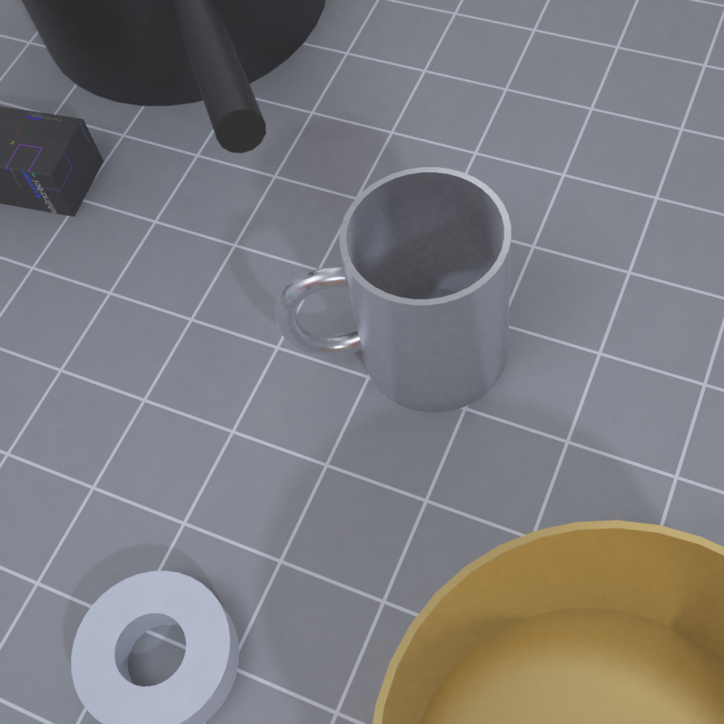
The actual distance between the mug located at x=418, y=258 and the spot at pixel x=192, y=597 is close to 0.20 m.
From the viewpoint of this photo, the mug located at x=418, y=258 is 0.52 m away.
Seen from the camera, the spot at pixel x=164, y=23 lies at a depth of 0.58 m.
